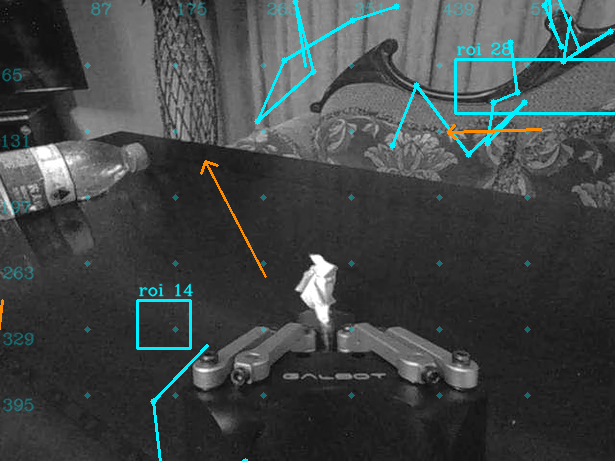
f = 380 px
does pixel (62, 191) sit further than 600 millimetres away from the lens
no
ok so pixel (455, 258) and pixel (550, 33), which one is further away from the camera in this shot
pixel (550, 33)
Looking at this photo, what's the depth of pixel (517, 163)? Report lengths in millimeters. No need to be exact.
approx. 1175 millimetres
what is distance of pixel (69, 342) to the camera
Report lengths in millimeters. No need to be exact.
approx. 230 millimetres
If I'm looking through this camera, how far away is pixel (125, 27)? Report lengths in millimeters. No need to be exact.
approx. 2388 millimetres
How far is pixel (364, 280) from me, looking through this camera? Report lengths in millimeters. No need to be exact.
approx. 269 millimetres
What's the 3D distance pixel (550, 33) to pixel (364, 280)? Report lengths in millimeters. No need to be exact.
approx. 1429 millimetres
